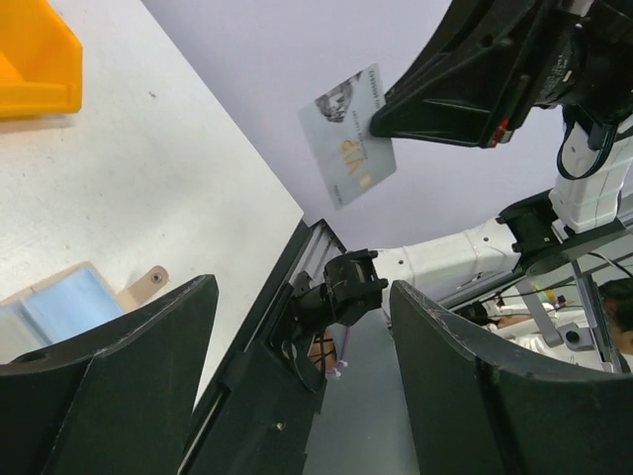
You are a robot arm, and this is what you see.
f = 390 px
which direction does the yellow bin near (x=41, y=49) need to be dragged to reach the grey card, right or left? right
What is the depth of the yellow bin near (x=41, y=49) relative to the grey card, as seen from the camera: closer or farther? farther
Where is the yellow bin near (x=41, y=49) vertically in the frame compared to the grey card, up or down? up
